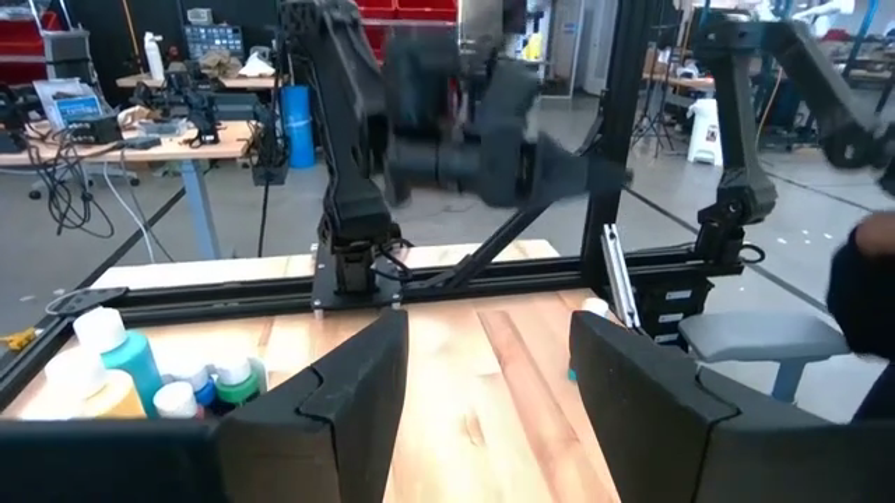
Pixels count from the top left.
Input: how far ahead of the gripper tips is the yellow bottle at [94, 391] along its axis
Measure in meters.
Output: 0.145 m
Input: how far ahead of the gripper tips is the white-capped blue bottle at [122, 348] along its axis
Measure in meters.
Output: 0.194 m
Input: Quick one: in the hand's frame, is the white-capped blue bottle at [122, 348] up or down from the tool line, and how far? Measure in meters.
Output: 0.124 m down
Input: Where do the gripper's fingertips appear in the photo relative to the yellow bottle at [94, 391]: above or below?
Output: above
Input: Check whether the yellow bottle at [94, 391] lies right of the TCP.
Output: no
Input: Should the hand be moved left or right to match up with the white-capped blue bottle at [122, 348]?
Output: left
